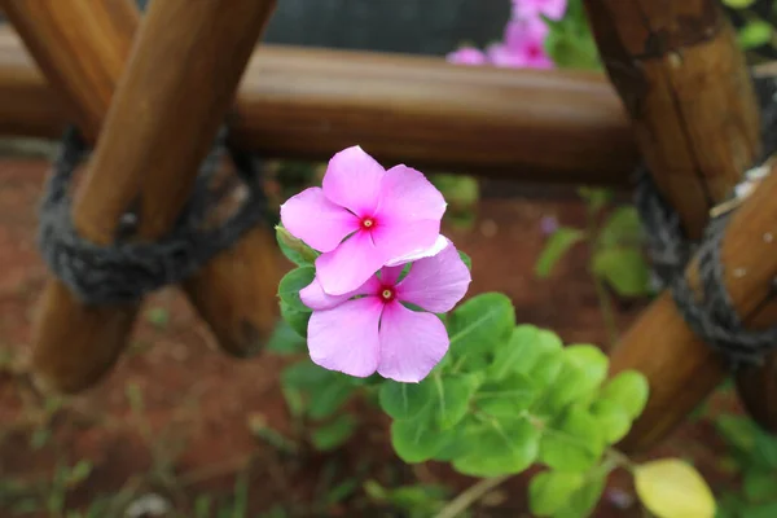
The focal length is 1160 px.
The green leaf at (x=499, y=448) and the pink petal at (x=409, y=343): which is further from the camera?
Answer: the green leaf
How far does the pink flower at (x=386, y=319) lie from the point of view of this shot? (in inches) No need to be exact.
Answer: 11 in
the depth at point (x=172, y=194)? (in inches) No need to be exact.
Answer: 17 in
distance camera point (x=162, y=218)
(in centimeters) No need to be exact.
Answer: 44 cm
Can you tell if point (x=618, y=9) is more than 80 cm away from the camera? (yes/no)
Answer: no
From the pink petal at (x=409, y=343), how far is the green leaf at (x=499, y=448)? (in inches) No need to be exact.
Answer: 4 in
